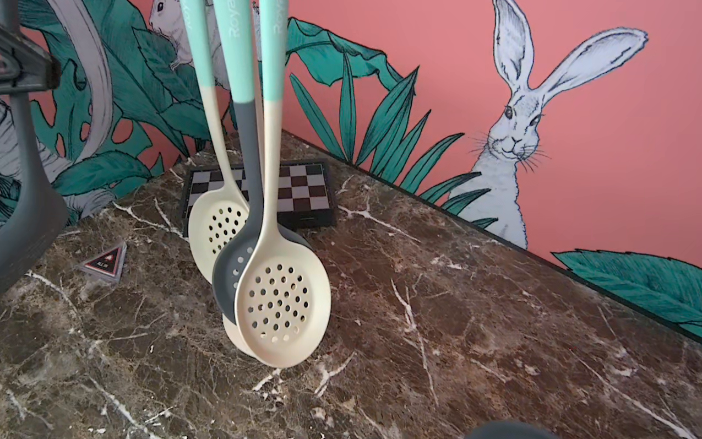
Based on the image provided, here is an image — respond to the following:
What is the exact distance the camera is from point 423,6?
55.2 cm

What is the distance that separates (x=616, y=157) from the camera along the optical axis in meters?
0.512

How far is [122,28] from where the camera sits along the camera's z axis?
0.560 m

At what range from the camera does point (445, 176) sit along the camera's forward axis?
657 mm

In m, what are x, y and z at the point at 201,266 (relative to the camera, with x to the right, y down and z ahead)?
(-0.169, 0.050, 0.395)

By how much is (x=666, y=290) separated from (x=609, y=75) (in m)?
0.281

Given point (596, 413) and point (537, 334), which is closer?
point (596, 413)

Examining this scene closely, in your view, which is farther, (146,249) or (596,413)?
(146,249)

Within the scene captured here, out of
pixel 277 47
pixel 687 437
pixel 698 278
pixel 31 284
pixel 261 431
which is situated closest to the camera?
pixel 277 47

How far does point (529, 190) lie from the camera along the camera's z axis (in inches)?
23.20

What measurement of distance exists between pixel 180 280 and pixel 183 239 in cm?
7.8

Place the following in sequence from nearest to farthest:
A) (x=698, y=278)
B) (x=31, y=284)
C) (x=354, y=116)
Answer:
(x=31, y=284), (x=698, y=278), (x=354, y=116)

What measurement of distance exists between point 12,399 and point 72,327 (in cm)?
9.3

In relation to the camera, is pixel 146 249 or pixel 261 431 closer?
pixel 261 431

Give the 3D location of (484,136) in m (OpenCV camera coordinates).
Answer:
(0.193, -0.112, 0.588)

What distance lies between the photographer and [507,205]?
2.031 ft

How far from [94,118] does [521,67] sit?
25.22 inches

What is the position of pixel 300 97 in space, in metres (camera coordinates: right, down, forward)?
(-0.106, -0.227, 0.755)

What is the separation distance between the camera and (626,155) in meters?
0.504

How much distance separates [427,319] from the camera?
49.6cm

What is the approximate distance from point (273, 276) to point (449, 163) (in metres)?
0.413

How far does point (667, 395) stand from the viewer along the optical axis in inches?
17.99

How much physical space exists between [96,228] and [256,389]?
14.92 inches
